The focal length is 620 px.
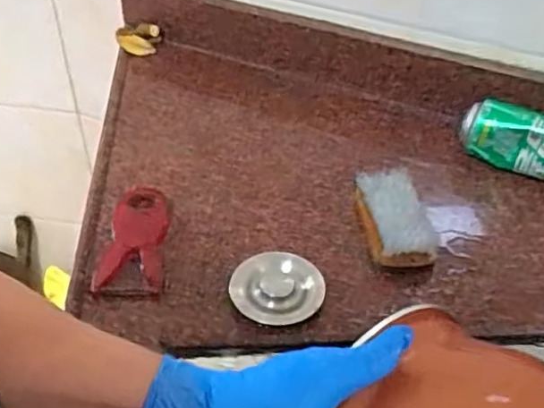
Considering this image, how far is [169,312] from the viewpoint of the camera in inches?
22.29

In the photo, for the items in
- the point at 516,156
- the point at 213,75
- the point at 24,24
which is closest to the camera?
the point at 516,156

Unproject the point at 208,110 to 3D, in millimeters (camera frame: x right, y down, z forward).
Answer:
(-82, -121, 814)

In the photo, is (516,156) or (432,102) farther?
(432,102)

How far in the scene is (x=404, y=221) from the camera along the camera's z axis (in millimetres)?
618

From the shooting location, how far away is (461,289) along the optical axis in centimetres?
58.9

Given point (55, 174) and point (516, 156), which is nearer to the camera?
point (516, 156)

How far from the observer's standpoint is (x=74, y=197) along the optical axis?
4.112 ft

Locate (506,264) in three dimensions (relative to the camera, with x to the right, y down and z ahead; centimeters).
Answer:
(23.2, 6.0, 62.3)

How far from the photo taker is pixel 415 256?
599mm

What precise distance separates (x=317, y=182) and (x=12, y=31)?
0.689m

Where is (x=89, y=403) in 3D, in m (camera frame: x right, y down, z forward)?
(-0.100, 0.109, 0.334)

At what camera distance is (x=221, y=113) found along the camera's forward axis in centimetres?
81.0

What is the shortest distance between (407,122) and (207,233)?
0.315 metres

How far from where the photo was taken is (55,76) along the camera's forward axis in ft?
3.670

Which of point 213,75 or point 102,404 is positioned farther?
point 213,75

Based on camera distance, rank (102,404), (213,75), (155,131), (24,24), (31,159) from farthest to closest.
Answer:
(31,159) → (24,24) → (213,75) → (155,131) → (102,404)

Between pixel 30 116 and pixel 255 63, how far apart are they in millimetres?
523

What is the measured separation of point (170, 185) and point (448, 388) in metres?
0.407

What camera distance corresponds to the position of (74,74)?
1104 millimetres

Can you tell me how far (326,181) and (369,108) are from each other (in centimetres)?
16.8

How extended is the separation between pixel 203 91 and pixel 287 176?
8.81 inches

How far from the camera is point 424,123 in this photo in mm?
794
